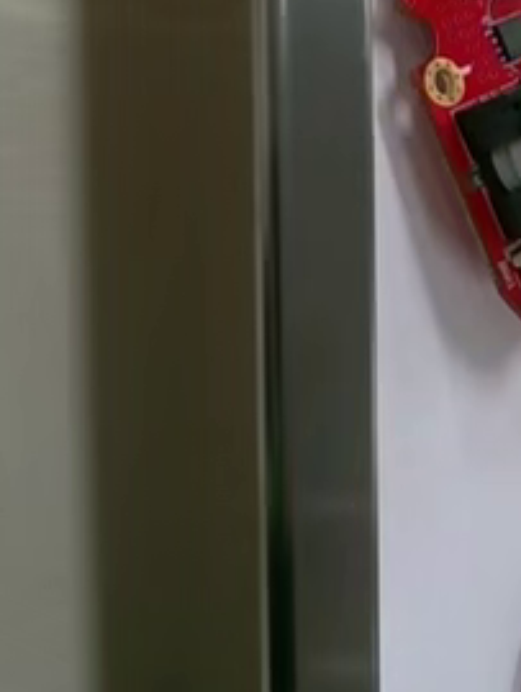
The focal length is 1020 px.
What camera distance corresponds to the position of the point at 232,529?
12.7 centimetres

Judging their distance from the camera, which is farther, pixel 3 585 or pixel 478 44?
pixel 478 44

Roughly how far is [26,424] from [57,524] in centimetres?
1.2

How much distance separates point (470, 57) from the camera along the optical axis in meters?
0.14

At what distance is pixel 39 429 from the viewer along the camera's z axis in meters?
0.11

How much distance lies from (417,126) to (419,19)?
0.01 m

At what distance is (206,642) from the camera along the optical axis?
0.415 feet

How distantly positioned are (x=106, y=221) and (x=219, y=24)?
28 millimetres

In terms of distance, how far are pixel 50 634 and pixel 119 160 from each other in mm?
53

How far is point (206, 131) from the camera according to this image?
0.12 metres

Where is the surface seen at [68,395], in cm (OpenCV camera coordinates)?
(-2.1, 0.5, 11.5)

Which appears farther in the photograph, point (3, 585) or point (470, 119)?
point (470, 119)

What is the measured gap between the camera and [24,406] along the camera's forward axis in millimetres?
112

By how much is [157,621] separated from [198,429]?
0.075 ft

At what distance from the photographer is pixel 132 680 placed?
0.12m

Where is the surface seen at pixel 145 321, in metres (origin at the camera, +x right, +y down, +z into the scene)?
(-0.013, -0.003, 0.119)

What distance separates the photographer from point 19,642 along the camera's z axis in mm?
115

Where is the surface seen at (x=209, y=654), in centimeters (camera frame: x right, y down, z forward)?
(-0.6, 3.7, 12.7)

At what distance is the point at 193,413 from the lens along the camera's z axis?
0.12m
